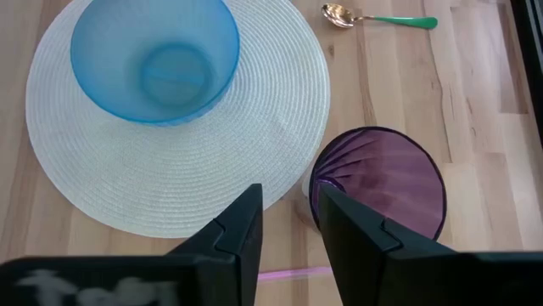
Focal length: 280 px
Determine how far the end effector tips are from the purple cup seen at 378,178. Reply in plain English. 4.4 inches in a straight line.
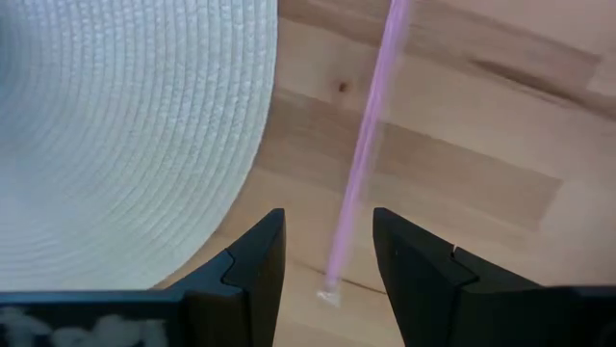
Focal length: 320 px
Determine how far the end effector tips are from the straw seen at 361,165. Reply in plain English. 2.5 inches in a straight line.
